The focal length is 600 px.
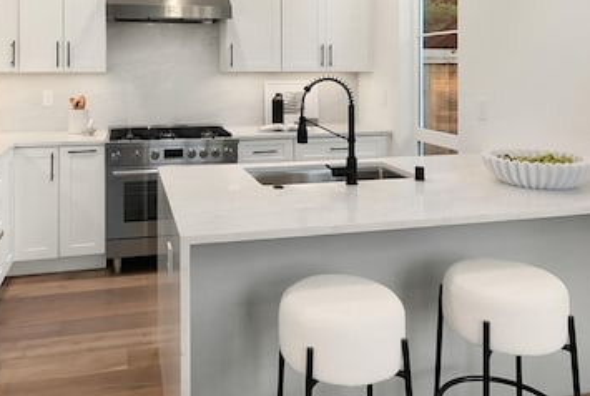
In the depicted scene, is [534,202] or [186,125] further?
[186,125]

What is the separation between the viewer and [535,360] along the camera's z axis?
2595mm

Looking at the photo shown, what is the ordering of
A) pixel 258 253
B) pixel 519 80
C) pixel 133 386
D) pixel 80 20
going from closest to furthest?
pixel 258 253 → pixel 133 386 → pixel 519 80 → pixel 80 20

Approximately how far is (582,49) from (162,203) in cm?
197

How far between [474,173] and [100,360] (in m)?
1.94

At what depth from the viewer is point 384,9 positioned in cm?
456

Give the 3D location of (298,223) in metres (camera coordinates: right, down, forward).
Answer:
(0.01, 0.07, 1.81)

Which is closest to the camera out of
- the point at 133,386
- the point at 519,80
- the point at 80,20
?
the point at 133,386

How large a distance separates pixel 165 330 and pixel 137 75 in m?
2.75

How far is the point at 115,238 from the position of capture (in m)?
4.07

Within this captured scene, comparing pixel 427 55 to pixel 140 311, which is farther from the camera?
pixel 427 55

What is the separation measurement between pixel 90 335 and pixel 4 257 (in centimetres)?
98

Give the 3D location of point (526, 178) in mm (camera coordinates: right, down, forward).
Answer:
(877, -80, 2346)

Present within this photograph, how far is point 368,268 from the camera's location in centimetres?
229

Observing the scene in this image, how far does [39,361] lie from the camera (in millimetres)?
2836

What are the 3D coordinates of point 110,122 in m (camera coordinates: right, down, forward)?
(-1.45, -0.59, 4.54)

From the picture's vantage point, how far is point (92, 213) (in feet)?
13.2

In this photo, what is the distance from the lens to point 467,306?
194 cm

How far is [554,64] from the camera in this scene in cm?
288

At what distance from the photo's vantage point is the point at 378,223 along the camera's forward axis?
1858 millimetres

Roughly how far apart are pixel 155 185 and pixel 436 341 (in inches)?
92.3

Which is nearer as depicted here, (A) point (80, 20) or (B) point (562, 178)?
(B) point (562, 178)

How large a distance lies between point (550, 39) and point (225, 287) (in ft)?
6.49
